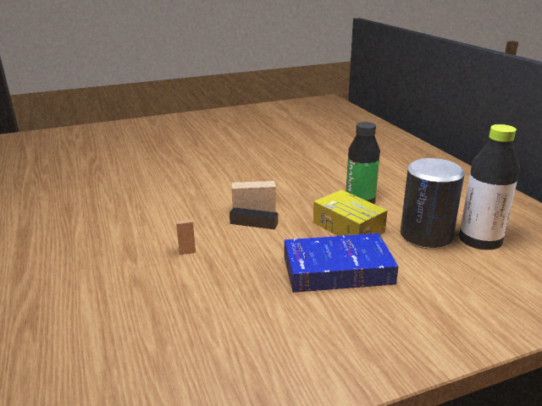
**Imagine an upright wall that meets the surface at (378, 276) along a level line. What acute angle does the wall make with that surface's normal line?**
~90°

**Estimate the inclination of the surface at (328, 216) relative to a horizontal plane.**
~90°

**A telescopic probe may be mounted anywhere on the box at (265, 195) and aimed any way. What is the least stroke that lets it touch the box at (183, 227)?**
~10.7cm

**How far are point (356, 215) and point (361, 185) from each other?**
~9.5cm

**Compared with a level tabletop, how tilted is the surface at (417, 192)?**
~90°

